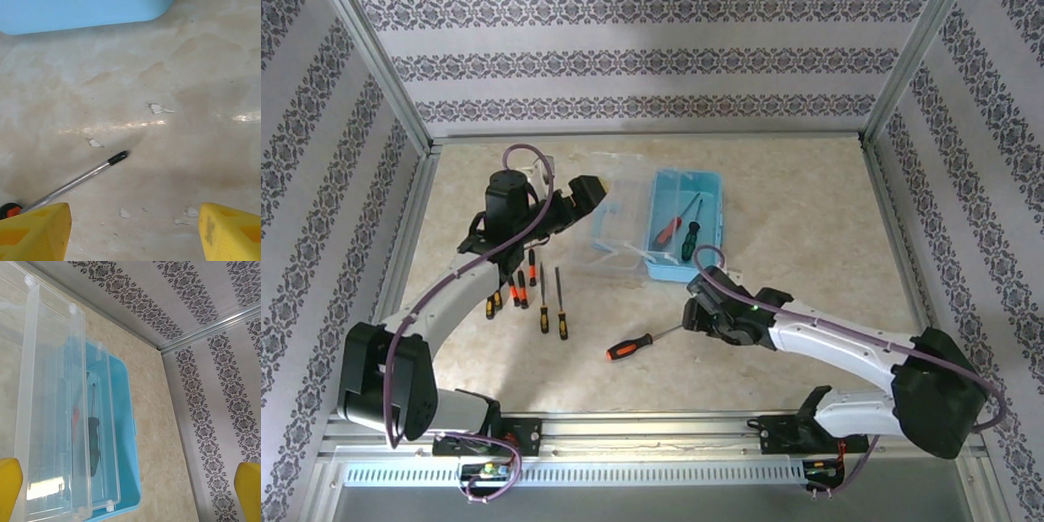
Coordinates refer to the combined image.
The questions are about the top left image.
Side of the shaft near x=79, y=180 with respect to the end effector: left or right? Tell me briefly. -> Looks like left.
Moving forward 20mm along where it's aimed, does the hand stay short of the shaft near x=79, y=180? -> Yes
